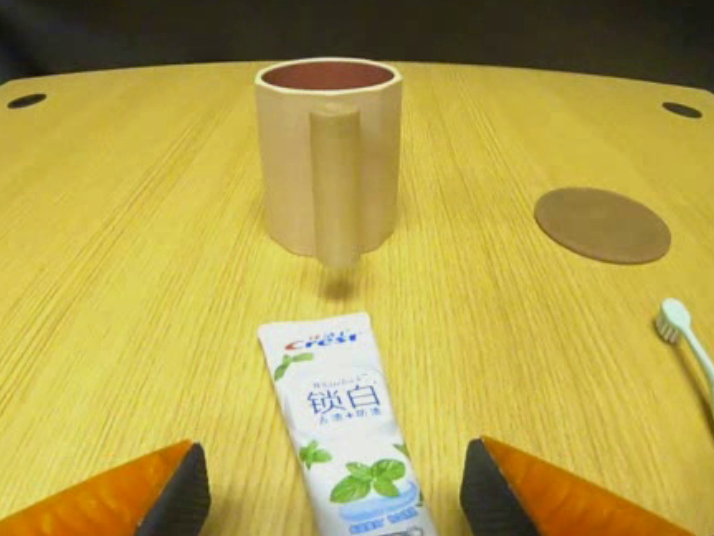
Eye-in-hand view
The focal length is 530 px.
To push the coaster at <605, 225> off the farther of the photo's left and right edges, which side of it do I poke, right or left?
right
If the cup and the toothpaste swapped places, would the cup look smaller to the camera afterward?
no
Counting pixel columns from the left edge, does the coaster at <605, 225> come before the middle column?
no
